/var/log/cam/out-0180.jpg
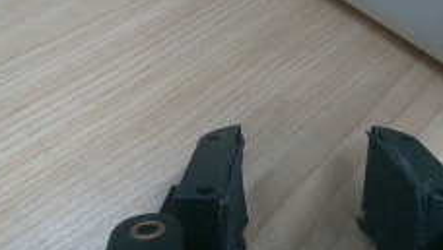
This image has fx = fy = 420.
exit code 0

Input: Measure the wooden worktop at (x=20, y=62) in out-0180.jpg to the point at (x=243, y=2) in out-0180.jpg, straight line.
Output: 78mm
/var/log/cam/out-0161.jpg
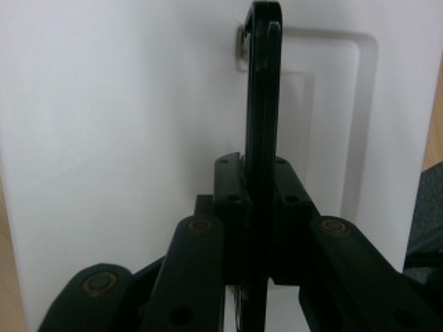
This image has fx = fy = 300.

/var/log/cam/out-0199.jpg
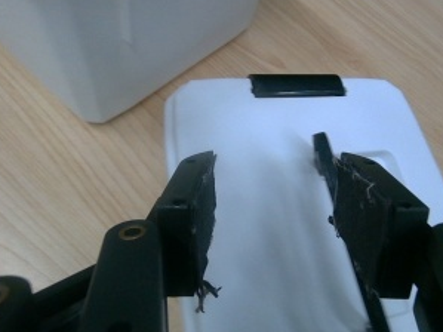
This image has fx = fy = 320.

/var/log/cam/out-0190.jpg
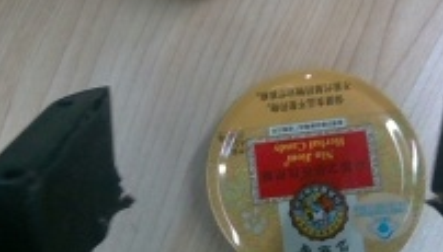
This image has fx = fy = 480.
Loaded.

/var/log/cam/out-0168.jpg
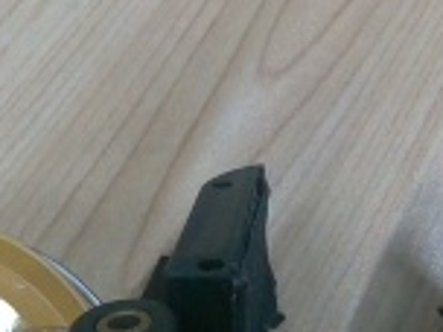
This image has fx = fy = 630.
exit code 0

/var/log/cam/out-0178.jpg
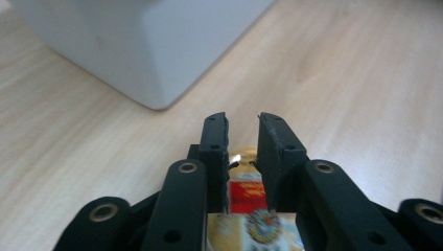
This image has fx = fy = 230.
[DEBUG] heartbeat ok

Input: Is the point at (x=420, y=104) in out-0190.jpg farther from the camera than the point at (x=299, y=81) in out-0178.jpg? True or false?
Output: False
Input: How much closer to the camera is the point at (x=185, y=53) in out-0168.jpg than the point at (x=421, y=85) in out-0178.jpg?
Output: 78mm
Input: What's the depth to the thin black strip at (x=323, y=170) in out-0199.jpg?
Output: 184mm
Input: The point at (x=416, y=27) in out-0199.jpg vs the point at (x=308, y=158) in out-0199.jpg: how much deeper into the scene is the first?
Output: 121mm
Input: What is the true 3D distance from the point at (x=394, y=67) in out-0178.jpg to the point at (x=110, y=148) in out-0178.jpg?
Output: 267mm
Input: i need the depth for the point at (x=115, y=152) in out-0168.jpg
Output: 122mm
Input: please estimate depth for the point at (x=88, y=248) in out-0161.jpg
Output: 183mm
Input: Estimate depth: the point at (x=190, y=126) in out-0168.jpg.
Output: 124mm
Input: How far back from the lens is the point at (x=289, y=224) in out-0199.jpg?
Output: 176mm
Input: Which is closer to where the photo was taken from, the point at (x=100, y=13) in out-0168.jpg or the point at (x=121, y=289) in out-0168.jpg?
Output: The point at (x=121, y=289) in out-0168.jpg
